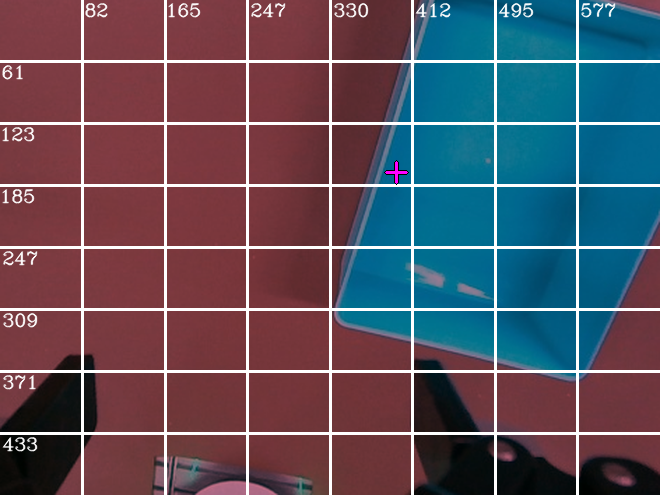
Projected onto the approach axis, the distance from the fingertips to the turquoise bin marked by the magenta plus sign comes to 38.7 cm.
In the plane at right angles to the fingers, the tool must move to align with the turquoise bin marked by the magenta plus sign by 11.8 cm right and 1.6 cm up.
